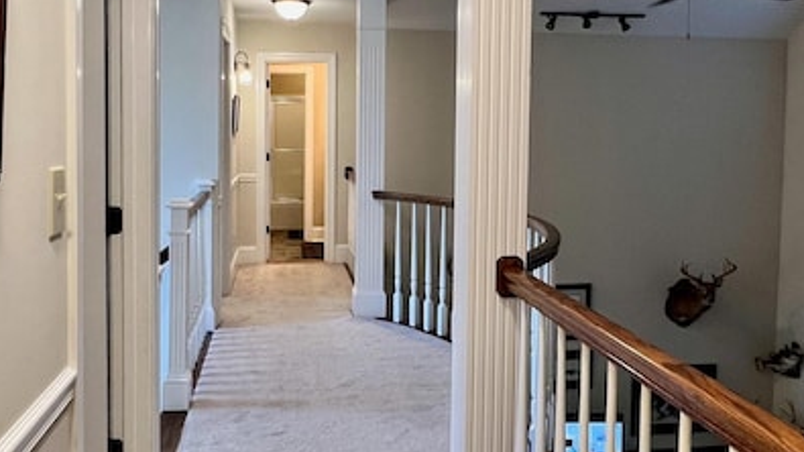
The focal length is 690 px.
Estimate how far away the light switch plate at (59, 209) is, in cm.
128.6
